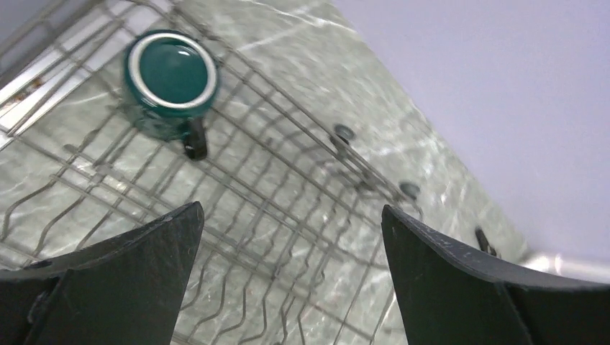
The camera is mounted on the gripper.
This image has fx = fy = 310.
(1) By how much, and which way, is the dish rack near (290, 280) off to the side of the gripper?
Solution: Left: 1.2 centimeters
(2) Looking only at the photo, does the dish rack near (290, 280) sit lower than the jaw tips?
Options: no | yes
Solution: yes
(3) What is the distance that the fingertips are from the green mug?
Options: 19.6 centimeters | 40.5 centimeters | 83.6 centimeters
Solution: 19.6 centimeters
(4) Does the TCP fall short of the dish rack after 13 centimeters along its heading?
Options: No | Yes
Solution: No
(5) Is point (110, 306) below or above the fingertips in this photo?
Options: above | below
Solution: below
